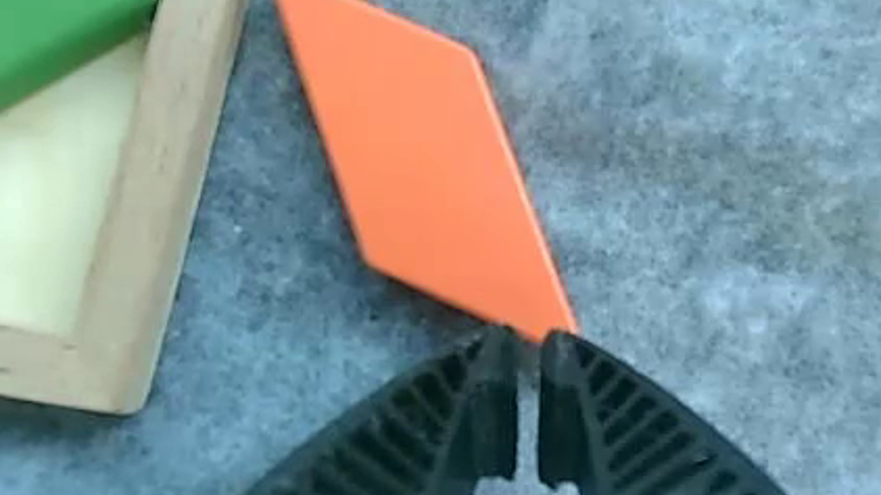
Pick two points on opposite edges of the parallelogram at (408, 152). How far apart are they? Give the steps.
Real size ≈ 2.5 cm
Opposite edges: (335, 179), (500, 119)
Size in the image = √((500 - 335)² + (179 - 119)²) = 176 px
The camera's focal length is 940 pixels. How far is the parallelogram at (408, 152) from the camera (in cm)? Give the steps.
Depth = focal length × real size / size in the image = 940 × 2.5 / 176 = 13.4 cm
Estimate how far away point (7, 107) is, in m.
0.140
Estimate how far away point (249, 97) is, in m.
0.146
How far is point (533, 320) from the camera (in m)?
0.134
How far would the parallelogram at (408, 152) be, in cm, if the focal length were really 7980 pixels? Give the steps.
Depth = focal length × real size / size in the image = 7980 × 2.5 / 176 = 113.4 cm
